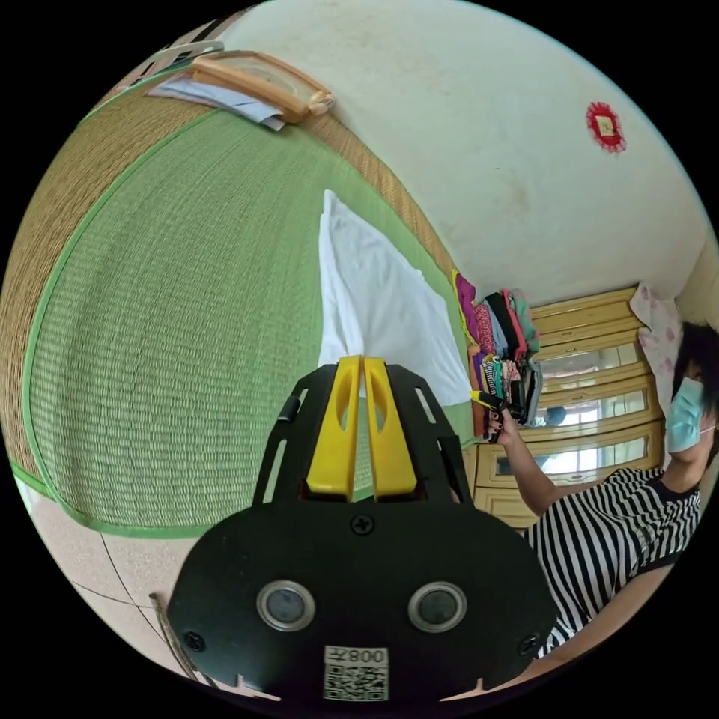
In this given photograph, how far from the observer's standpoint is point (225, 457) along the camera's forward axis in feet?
0.55

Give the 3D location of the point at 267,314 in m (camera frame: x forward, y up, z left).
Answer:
(0.233, 0.063, 0.114)

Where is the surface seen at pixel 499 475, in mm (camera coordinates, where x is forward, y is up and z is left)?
(1399, -898, -1136)

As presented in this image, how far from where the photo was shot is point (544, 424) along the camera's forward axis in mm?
1295

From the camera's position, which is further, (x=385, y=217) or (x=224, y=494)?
(x=385, y=217)

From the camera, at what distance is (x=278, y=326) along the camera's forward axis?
0.24 meters

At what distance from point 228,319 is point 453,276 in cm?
112.1

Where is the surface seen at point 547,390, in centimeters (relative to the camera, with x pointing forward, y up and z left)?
(132.2, -18.7, -149.4)

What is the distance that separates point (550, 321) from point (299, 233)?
1997 mm

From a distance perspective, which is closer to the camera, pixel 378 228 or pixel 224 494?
pixel 224 494

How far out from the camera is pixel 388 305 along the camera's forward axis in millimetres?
428

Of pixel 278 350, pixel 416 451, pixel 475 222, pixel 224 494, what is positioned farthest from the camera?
pixel 475 222

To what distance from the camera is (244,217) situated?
215 millimetres

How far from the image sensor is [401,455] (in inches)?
2.82

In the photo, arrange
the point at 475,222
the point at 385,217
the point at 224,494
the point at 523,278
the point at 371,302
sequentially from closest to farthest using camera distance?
the point at 224,494 → the point at 371,302 → the point at 385,217 → the point at 475,222 → the point at 523,278

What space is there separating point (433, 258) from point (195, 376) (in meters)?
0.92

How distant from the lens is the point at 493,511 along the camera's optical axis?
1.35 meters

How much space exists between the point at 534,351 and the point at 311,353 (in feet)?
4.99

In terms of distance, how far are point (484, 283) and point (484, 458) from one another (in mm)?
1396

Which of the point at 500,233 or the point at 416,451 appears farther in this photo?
the point at 500,233

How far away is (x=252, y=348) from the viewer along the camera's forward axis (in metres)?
0.21

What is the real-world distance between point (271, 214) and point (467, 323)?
1.02 m

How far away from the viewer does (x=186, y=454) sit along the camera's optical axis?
0.14 m
